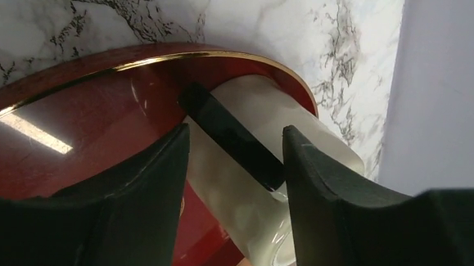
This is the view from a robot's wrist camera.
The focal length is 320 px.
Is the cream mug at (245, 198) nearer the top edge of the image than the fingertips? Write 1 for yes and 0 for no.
0
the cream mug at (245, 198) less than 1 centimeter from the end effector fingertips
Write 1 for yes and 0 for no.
0
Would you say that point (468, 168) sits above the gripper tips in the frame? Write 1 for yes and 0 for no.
0
